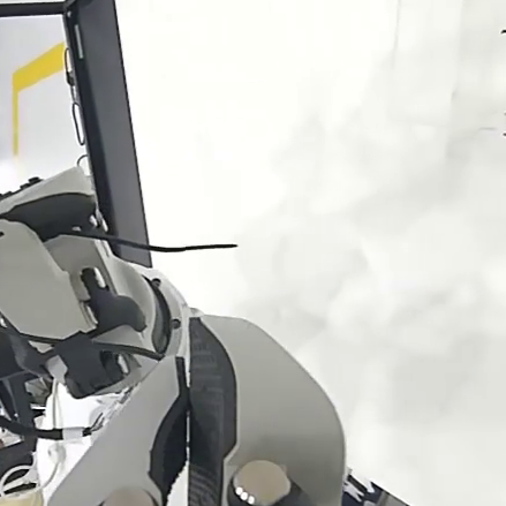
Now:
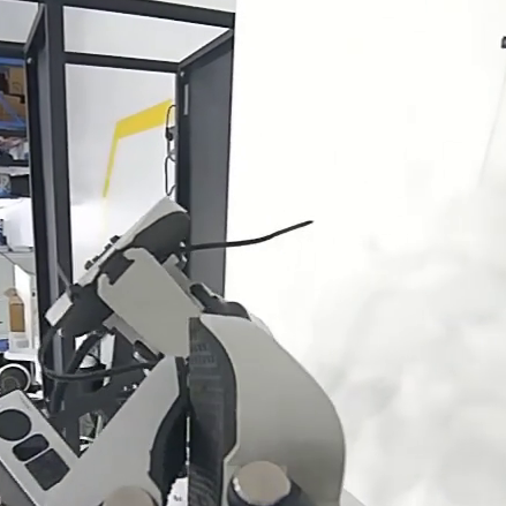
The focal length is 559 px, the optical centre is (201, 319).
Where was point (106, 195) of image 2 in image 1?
[17, 152]
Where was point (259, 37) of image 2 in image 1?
out of view
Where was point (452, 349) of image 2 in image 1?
[384, 286]
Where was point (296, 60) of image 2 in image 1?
out of view
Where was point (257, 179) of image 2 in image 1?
[164, 127]
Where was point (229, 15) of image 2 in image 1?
out of view
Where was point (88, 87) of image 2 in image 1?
out of view
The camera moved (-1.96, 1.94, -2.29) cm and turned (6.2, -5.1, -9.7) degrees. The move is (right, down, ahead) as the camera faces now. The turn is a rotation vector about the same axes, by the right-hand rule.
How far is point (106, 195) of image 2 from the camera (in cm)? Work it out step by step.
Match in image 1: (17, 152)
Lens distortion: small
Without the rotation = (17, 152) rotated by (-6.2, 5.1, 9.7) degrees = (99, 196)
Shift in x = 99 - 106 = -7 px, too small to triangulate
Depth by eye: about 327.8 cm
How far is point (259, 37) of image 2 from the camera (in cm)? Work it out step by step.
Match in image 1: out of view, so can't triangulate
Depth by eye: about 54.8 cm
